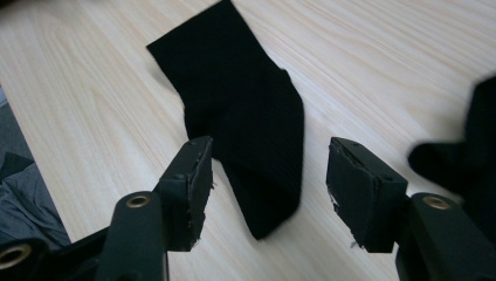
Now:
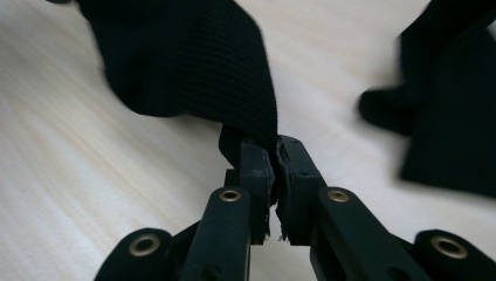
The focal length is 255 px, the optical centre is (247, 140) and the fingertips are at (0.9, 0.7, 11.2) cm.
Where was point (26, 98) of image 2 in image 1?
[107, 98]
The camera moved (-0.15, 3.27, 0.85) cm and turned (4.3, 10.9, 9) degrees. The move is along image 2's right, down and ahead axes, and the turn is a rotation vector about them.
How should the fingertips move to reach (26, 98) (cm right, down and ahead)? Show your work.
Match in image 1: (107, 98)
Lens distortion: small
Corrected for the turn = (107, 98) rotated by (-4.3, -10.9, -9) degrees = (33, 142)
Shift in y = 142 - 98 = 44 px
Pixels from centre = 142 - 140 = 2 px
Depth = (focal length * move down - pixels from centre * move ahead) / shift = (255 * 3.27 - 2 * 0.85) / 44 = (833.85 - 1.7) / 44 = 832.15 / 44 = 18.9 cm
Right of the camera: about -16.6 cm
Down from the camera: about -3.1 cm
From the fingertips = (right, down, depth) - fingertips = (-16.6, -3.1, 18.9) - (0.9, 0.7, 11.2) = (-17.5, -3.8, 7.7) cm
Is that point where the fingertips would close? no
